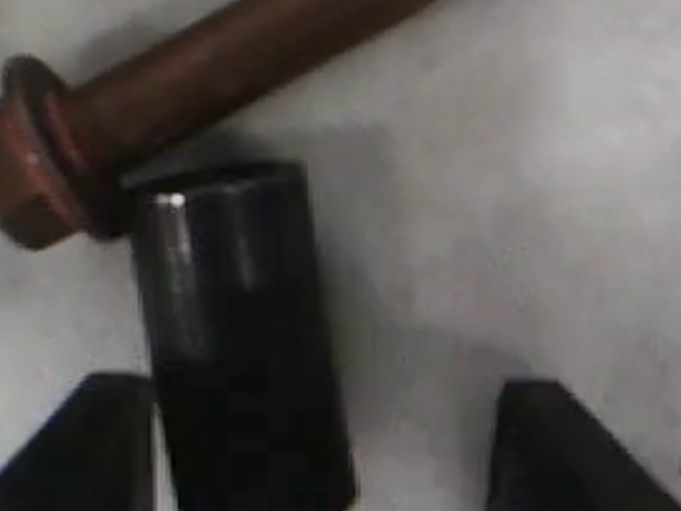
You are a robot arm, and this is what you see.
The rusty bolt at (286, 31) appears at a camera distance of 5 in.
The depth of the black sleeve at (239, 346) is 5 in.
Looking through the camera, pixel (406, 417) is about 5 in away.
